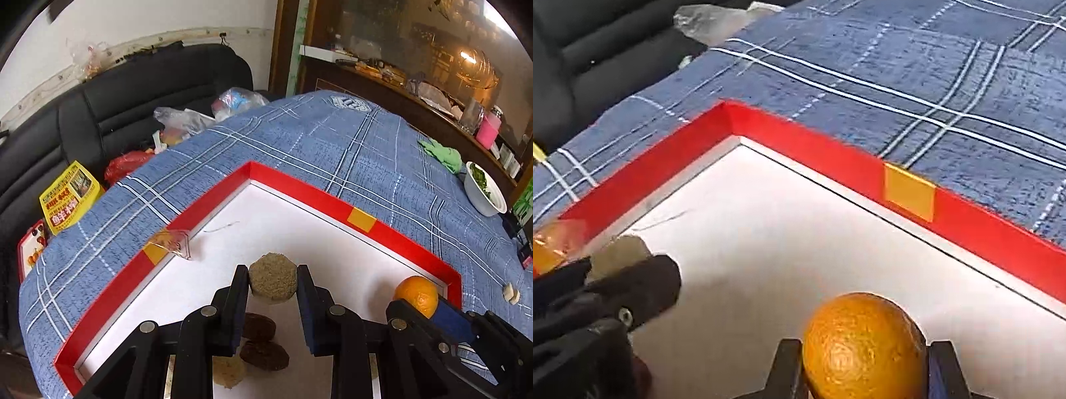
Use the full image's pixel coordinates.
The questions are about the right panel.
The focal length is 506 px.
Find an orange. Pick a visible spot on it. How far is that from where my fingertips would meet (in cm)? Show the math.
Where the fingertips would meet: at (866, 377), depth ≈ 12.9 cm
Orange: at (866, 360), depth ≈ 10.1 cm
Ahead = object depth − fingertip depth = 10.1 − 12.9 = -2.8 cm
Right of the fingertips ≈ 0.0 cm
Down from the fingertips ≈ -1.2 cm
Distance = √(ahead² + right² + down²) = √((-2.8)² + 0.0² + (-1.2)²) = 3.0 cm
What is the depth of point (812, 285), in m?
0.194
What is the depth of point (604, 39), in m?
0.900
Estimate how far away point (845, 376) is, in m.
0.100
